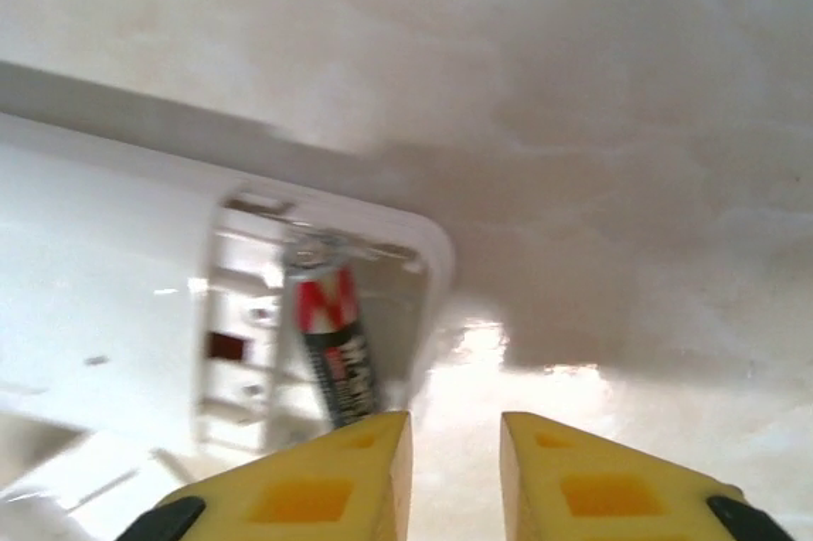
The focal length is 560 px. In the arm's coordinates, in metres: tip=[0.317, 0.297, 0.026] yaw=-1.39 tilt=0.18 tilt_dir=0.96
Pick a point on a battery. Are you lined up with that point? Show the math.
Battery: at (327, 343)
Going straight down, the gripper lands at: (466, 387)
Error right in the picture: about -0.020 m
Error up in the picture: about 0.019 m
Picture right, in the arm's axes = (cos(yaw), sin(yaw)) = (cos(-1.39), sin(-1.39)) = (0.180, -0.984)
Picture up, in the arm's axes = (-sin(yaw), cos(yaw)) = (0.984, 0.180)
Move = error right * picture right + error up * picture up = -0.020 * (0.180, -0.984) + 0.019 * (0.984, 0.180) = (0.015, 0.023) m
Target = tip + move = (0.317, 0.297) + (0.015, 0.023) = (0.332, 0.320) m
Length of the move = sqrt(0.015^2 + 0.023^2) = 0.027 m
Lined up (within 0.02 m)? 0.027 >= 0.02, so no
